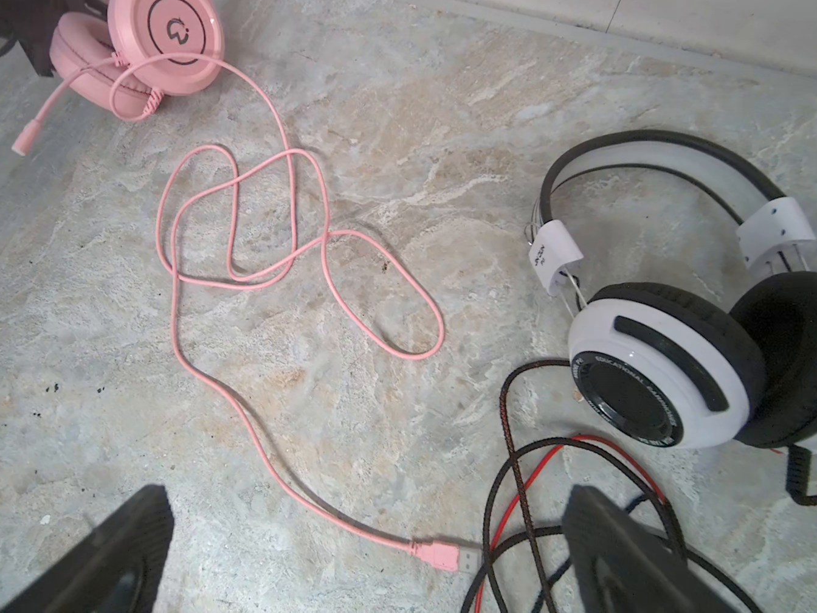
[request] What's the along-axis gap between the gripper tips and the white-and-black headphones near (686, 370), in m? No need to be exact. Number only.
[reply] 0.11
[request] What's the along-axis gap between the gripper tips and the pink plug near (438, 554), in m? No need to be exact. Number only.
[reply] 0.11
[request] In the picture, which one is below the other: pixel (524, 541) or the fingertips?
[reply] pixel (524, 541)
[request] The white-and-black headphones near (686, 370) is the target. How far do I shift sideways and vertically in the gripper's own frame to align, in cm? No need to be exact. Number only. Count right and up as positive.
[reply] (+17, -5)
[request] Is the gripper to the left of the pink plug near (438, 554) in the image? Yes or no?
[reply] yes
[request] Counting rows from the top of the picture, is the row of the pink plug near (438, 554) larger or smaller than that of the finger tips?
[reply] larger
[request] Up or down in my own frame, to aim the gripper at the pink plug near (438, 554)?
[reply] down
